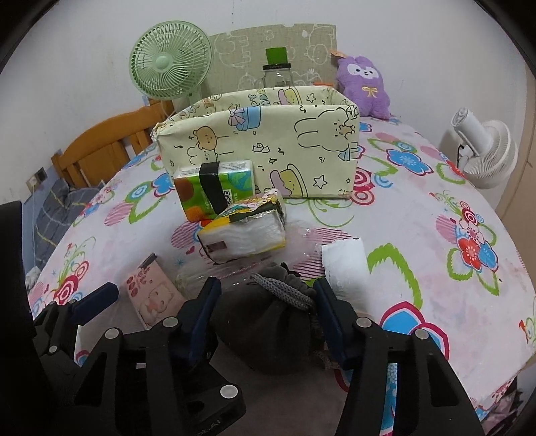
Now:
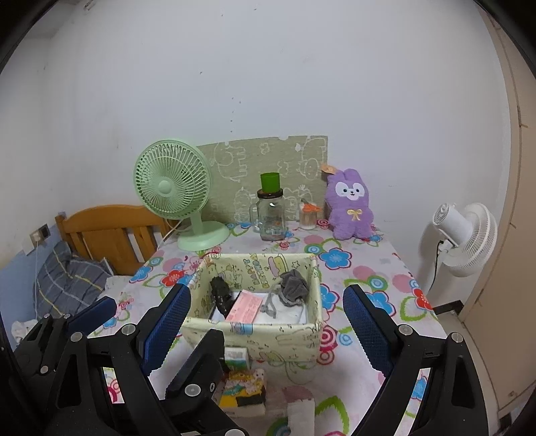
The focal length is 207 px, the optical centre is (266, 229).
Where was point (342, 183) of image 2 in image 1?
[354, 65]
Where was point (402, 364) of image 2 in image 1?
on the gripper
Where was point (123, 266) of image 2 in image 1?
hidden
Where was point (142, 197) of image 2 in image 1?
[137, 83]
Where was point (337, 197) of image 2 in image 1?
[350, 75]
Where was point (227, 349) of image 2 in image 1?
[222, 163]
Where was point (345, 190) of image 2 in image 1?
[358, 70]
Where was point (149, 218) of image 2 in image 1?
[146, 119]
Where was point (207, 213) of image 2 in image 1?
hidden
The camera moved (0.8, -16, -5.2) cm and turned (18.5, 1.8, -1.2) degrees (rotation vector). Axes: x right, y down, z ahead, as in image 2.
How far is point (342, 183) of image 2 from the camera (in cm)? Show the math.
In image 1: (354, 65)
Lens distortion: too large to triangulate
Depth ≈ 57.8 cm
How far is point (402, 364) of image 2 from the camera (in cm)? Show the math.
In image 1: it moves with the camera, so can't triangulate
Depth ≈ 4.9 cm
